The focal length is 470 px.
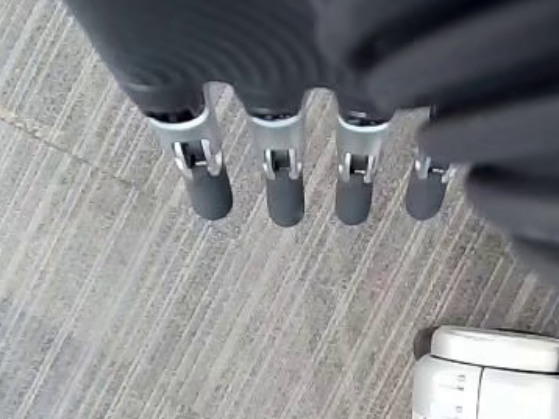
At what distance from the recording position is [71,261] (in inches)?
27.09

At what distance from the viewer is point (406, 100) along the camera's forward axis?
7.3cm

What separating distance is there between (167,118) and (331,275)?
1.532 ft

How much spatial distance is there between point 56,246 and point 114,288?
96mm

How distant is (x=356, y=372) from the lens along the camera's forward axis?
58.0 cm

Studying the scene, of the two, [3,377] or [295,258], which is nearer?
[295,258]

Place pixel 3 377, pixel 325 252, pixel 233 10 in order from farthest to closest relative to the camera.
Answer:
pixel 3 377, pixel 325 252, pixel 233 10

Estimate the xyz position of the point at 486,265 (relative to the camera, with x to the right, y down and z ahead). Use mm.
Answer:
(248, 66, 538)

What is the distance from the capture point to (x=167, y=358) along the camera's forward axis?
646 millimetres

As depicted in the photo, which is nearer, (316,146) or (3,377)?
(316,146)

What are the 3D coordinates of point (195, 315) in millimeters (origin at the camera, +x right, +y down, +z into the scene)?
(-102, 134, 640)

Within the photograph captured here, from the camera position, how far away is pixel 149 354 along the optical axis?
65.2 centimetres

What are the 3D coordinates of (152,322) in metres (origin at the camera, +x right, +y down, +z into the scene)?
(-0.157, 0.145, 0.654)

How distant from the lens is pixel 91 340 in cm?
67.3

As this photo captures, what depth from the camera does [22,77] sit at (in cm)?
73.0

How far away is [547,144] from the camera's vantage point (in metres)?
0.057

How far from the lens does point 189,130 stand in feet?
0.554

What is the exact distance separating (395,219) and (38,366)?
498 mm

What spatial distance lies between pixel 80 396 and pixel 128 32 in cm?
67.5

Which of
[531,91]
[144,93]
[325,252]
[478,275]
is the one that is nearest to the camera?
[531,91]

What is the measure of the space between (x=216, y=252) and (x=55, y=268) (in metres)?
0.214

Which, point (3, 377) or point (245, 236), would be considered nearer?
point (245, 236)

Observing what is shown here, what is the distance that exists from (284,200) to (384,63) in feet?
0.544
